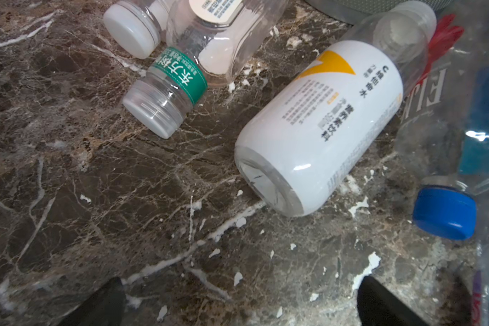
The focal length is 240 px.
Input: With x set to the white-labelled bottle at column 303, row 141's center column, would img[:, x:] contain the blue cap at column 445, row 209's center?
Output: yes
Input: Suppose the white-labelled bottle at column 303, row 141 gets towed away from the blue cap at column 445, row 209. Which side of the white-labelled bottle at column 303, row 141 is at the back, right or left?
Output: right
